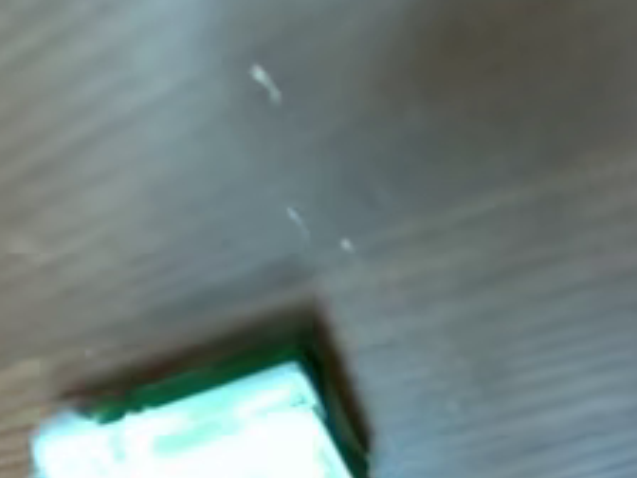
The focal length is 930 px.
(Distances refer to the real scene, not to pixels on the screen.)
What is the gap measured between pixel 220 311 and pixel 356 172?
0.06 metres

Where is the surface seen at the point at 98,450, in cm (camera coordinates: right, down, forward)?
(-6.3, 6.1, 25.9)

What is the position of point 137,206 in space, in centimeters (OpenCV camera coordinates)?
(-5.3, -0.9, 26.5)

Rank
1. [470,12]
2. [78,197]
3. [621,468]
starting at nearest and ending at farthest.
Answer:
[470,12], [78,197], [621,468]

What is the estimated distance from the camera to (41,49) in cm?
25.0

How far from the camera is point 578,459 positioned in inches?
11.32

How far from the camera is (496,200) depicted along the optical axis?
0.26 metres

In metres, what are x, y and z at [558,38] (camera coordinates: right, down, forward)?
(0.058, -0.050, 0.245)

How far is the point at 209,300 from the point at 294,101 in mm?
65

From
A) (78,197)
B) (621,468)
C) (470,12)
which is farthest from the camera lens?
(621,468)

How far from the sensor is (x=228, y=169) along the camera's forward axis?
10.24 inches

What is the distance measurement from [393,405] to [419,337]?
0.02 meters

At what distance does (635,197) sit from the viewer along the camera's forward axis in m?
0.26

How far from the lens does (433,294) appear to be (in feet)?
0.89

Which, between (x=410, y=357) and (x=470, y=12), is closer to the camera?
(x=470, y=12)

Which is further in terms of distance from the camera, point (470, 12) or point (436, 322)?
point (436, 322)

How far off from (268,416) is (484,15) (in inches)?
4.63

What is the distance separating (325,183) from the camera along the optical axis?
260 millimetres

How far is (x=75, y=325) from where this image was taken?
0.921ft

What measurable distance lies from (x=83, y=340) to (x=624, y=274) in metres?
0.15

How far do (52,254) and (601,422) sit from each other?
6.50 inches

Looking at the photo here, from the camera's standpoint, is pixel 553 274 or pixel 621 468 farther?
pixel 621 468

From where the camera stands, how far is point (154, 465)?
25.9 centimetres
